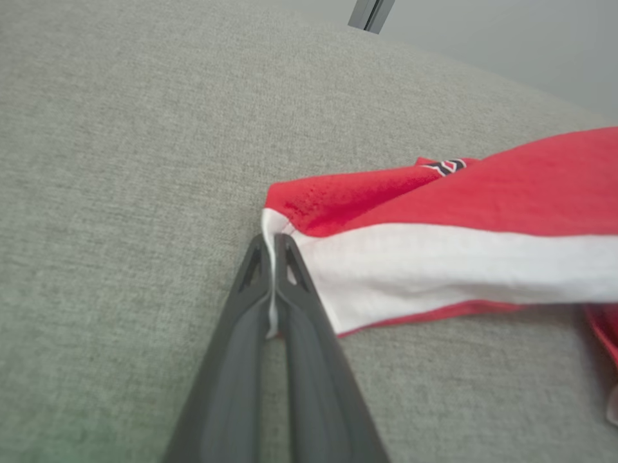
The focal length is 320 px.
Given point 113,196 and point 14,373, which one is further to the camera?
point 113,196

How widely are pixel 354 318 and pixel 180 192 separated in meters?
0.074

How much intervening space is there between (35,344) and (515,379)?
0.486ft

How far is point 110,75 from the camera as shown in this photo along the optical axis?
13.4cm

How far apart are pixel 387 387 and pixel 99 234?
0.332ft

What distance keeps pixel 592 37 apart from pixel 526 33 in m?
0.120

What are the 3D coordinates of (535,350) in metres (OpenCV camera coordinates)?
(0.084, 0.044, 0.121)

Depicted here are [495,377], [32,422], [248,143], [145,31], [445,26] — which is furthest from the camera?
[445,26]

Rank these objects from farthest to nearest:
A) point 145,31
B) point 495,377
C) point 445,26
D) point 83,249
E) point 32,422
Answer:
1. point 445,26
2. point 145,31
3. point 495,377
4. point 83,249
5. point 32,422

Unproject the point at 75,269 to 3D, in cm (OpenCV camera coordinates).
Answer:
(-6.9, 1.1, 8.6)

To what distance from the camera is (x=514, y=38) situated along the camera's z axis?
566 millimetres

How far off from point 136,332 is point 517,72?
77.3 cm

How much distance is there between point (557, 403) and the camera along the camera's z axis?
0.113m

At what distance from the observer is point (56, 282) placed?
83 millimetres

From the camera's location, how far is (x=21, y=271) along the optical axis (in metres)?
0.081

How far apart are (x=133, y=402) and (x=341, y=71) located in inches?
7.97

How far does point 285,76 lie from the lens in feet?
0.574

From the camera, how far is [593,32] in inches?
21.64

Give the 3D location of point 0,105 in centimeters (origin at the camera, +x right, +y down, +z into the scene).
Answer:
(-12.1, -4.9, 10.7)

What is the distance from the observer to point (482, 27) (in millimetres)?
556

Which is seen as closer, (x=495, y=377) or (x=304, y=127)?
(x=495, y=377)

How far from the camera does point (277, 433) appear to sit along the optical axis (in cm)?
8.2

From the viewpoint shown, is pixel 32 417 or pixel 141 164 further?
pixel 141 164
